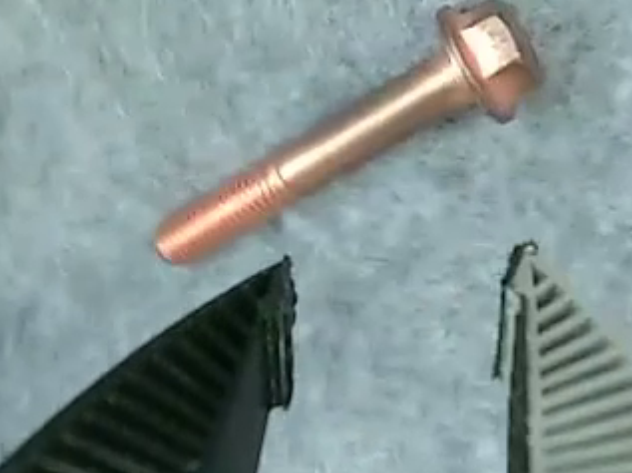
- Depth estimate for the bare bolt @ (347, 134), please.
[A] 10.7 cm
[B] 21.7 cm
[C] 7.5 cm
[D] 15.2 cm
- D
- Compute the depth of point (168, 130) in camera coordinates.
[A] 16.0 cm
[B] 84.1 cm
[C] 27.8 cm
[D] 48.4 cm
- A
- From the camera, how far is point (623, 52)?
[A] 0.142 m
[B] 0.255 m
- A
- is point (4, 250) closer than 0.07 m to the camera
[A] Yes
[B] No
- B
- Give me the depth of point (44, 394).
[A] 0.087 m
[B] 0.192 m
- B
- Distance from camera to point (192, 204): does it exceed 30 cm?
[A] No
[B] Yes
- A
